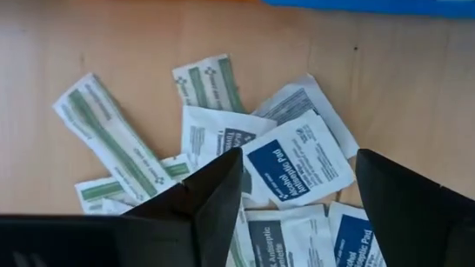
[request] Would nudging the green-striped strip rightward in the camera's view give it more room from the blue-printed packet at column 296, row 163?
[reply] No.
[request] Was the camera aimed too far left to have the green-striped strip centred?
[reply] No.
